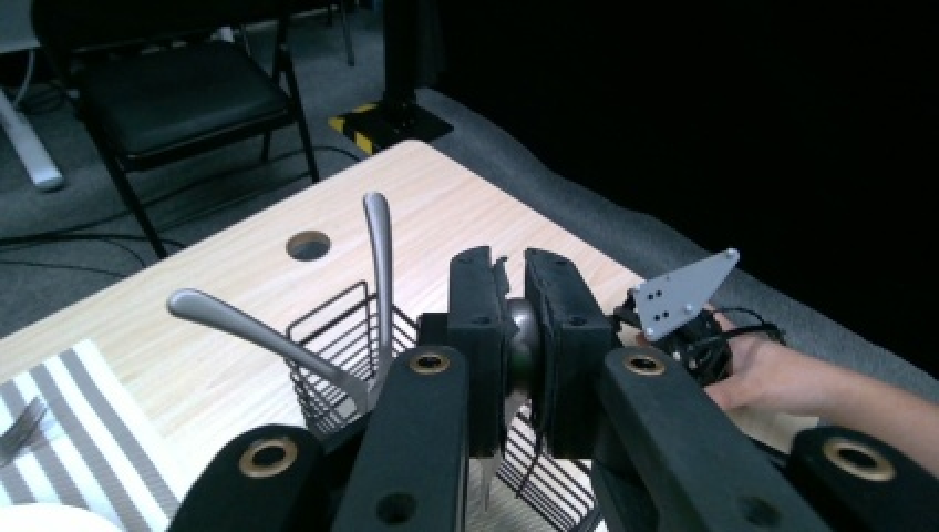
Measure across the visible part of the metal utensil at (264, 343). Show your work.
Physical span ≈ 13.5 cm
Endpoints: (173, 295), (367, 397)
Apparent span = √((367 - 173)² + (397 - 295)²) = 219 px
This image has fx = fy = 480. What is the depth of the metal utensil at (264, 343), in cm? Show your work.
Depth = focal length × physical span / apparent span = 480 × 13.5 / 219 = 29.6 cm
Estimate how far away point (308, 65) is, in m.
2.150
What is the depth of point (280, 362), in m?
0.447
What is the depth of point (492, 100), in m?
1.631
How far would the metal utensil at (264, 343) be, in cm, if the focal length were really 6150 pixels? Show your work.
Depth = focal length × physical span / apparent span = 6150 × 13.5 / 219 = 379.1 cm
